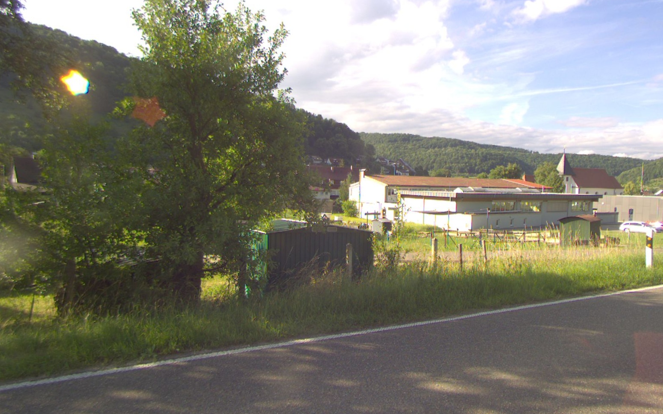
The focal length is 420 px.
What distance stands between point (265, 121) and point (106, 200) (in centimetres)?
289

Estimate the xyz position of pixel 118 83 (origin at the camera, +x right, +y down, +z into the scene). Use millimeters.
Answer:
(-2689, -1496, 5372)

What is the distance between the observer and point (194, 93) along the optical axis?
6.34 metres

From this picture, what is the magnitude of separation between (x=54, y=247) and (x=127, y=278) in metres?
1.15

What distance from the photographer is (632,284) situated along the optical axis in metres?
8.06

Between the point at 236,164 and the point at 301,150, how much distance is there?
1417mm

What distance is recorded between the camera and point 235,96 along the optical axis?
6226 millimetres

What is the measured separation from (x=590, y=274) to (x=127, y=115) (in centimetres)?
911

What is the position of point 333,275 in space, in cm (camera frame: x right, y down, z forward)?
(4, 116, 741)

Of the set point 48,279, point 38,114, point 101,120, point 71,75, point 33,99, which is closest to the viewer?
point 48,279

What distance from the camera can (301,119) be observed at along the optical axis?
8229mm

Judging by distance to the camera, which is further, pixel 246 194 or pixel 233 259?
pixel 233 259

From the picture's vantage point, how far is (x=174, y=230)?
6.43 m

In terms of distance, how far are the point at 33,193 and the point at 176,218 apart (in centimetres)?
279

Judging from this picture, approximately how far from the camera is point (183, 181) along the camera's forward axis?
609 cm

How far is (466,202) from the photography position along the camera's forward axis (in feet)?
192

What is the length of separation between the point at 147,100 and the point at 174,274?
8.60ft

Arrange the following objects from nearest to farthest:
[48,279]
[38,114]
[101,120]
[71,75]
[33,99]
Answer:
[48,279]
[71,75]
[101,120]
[38,114]
[33,99]

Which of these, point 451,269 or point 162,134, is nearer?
point 162,134

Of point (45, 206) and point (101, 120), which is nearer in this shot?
point (45, 206)

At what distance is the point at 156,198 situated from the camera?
5.72 metres

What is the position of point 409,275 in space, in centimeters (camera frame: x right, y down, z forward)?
(129, 109, 688)

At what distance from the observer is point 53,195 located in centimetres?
633
